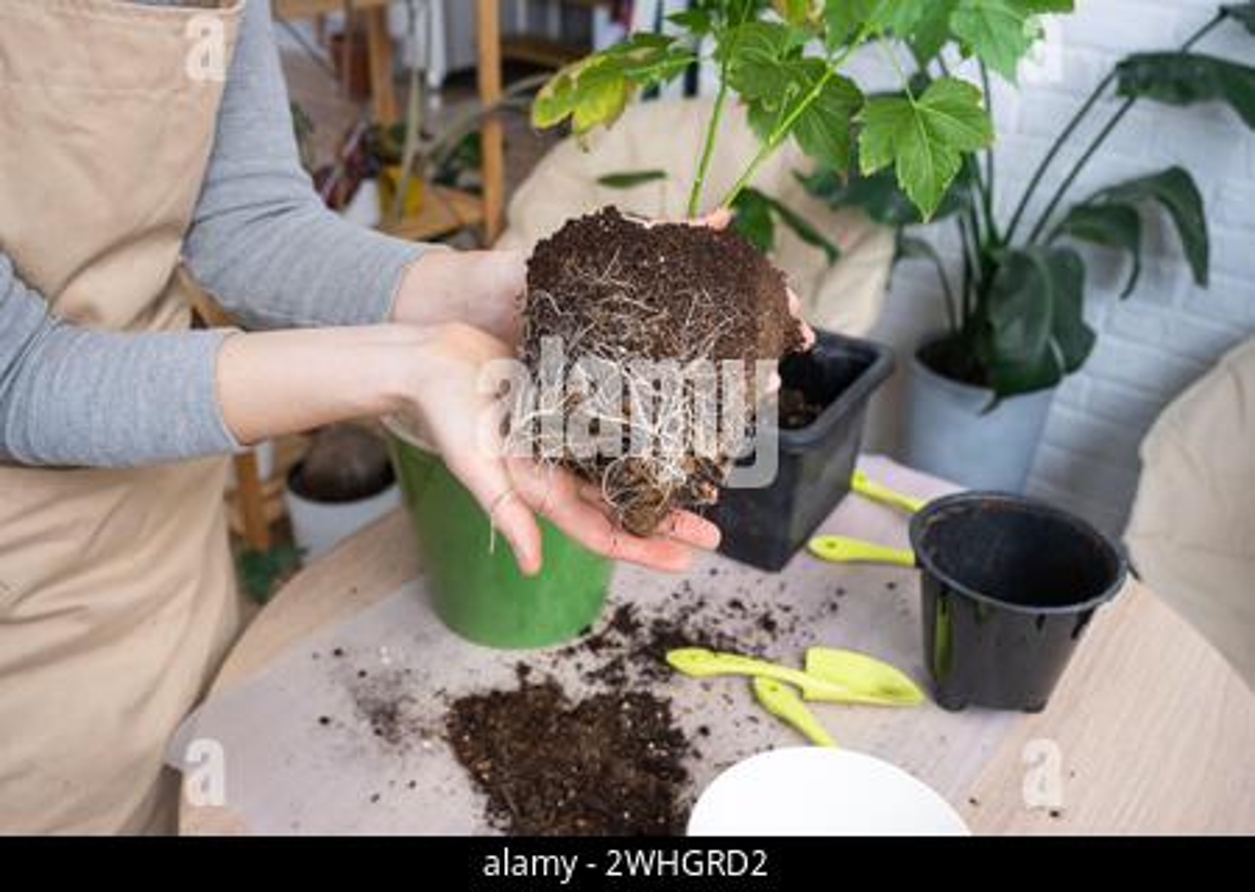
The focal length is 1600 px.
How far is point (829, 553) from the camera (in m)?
1.179
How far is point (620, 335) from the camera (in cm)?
89.2
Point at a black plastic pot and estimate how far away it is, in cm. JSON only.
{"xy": [807, 455], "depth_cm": 111.1}
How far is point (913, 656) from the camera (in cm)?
108.8
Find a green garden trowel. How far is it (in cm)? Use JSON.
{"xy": [815, 678], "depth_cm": 105.3}
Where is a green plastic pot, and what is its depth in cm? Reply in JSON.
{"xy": [492, 572], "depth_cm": 106.6}
